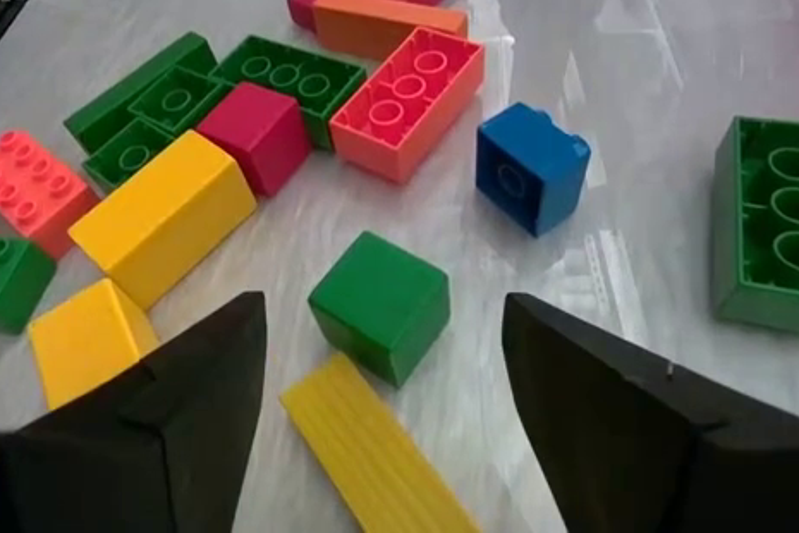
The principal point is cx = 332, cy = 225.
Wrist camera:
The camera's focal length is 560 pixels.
Question: How would the fingertips need to move, in cm along the camera axes x right, y down, z forward, to reach the yellow bar? Give x, y, z.
Answer: (-0.3, 3.9, 4.8)

